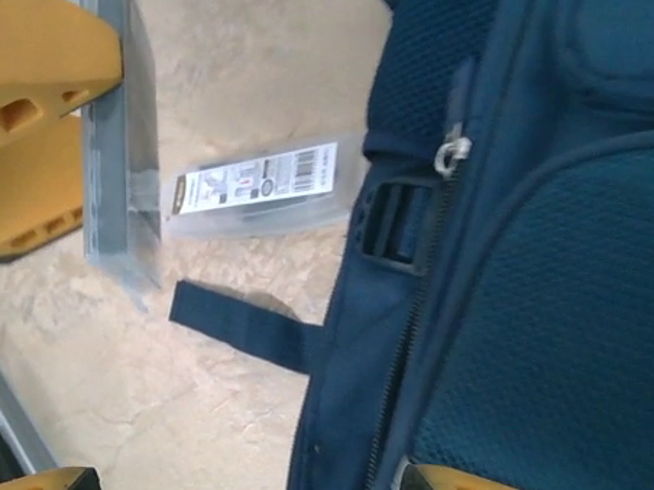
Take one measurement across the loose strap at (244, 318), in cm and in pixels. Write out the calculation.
Physical size ≈ 2.6 cm
Edge pixels: (234, 348), (251, 302)
Apparent size = √((251 - 234)² + (348 - 302)²) = 49 px
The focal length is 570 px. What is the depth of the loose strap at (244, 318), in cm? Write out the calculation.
Distance = focal length · physical size / apparent size = 570 · 2.6 / 49 = 30.2 cm
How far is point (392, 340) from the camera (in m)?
0.193
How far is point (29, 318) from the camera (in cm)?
46.3
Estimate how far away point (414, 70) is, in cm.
20.3
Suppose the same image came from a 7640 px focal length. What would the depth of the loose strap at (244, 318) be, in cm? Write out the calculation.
Distance = focal length · physical size / apparent size = 7640 · 2.6 / 49 = 405.4 cm
